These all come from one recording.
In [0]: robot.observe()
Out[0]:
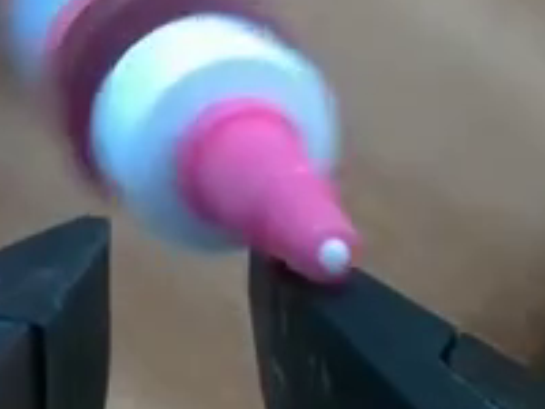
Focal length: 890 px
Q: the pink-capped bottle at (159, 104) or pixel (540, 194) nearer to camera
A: the pink-capped bottle at (159, 104)
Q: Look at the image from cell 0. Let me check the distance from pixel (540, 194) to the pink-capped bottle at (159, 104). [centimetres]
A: 17 cm
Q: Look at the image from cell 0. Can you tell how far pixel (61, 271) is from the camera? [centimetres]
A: 9 cm
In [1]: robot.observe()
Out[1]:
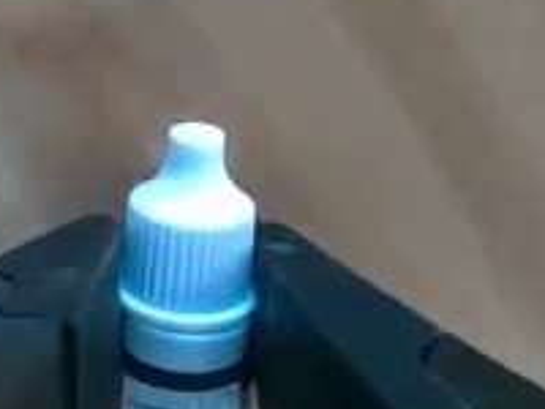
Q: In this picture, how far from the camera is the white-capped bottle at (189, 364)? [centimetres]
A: 9 cm
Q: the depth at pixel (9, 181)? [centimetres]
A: 11 cm
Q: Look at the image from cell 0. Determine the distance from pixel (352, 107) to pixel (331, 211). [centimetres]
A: 13 cm
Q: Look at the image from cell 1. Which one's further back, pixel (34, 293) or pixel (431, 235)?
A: pixel (431, 235)
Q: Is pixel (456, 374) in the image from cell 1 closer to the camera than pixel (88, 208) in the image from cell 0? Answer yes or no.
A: yes
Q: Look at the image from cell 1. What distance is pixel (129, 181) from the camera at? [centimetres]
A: 11 cm
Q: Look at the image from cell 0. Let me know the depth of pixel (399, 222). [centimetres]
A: 24 cm
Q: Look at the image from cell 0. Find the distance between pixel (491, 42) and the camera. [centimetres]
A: 23 cm
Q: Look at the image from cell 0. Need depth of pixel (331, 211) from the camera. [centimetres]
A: 9 cm
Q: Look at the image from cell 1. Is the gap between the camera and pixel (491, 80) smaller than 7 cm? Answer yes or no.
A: no
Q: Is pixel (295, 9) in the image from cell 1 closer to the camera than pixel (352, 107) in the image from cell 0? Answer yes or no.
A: yes
